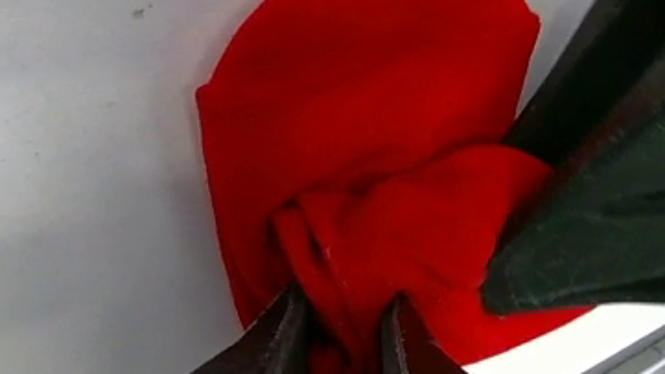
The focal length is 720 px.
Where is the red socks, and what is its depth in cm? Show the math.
Pixel: (354, 205)
Edges: (213, 212), (531, 155)
Apparent size = sqrt((531 - 213)**2 + (212 - 155)**2) = 323 px
Actual size ~ 6.9 cm
Depth = focal length * actual size / apparent size = 720 * 6.9 / 323 = 15.4 cm
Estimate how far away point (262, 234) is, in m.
0.14
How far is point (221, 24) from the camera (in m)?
0.13
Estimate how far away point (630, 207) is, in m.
0.14
